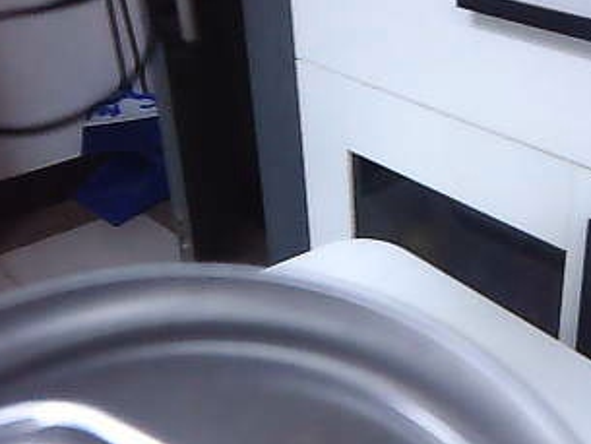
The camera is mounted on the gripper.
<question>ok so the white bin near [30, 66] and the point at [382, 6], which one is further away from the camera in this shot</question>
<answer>The white bin near [30, 66]</answer>
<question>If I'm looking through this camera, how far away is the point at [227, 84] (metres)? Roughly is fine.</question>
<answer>1.96 metres</answer>
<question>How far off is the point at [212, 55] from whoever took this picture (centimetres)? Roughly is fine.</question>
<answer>192 centimetres</answer>
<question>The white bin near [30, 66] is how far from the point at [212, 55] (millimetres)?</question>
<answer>730 millimetres</answer>
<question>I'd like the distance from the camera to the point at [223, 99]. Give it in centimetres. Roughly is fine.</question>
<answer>198 centimetres</answer>
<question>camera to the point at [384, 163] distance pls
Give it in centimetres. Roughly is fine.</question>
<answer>79 centimetres</answer>
